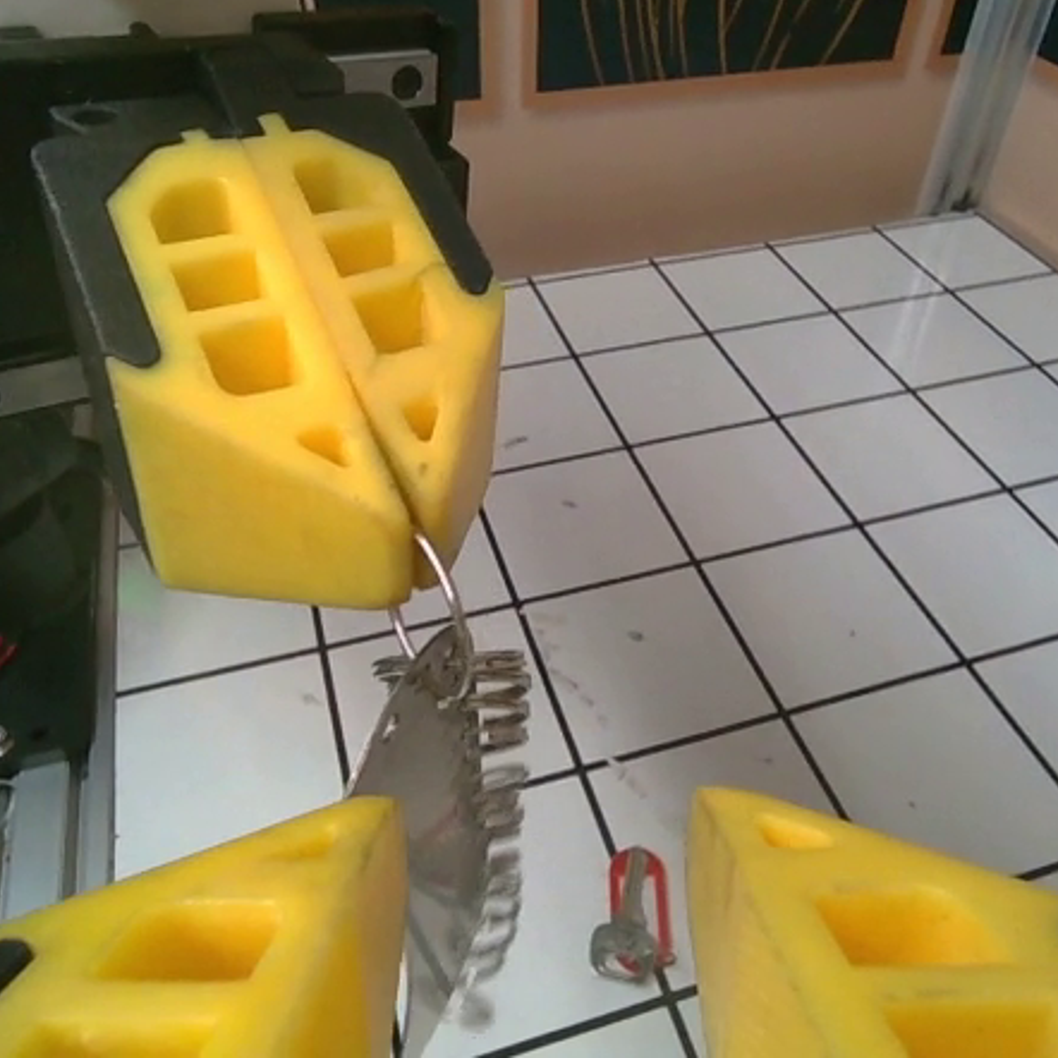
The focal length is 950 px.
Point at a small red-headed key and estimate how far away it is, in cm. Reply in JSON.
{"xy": [633, 908], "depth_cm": 37.2}
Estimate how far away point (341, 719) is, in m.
0.437
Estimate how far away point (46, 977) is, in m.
0.060
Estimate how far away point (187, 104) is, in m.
0.135
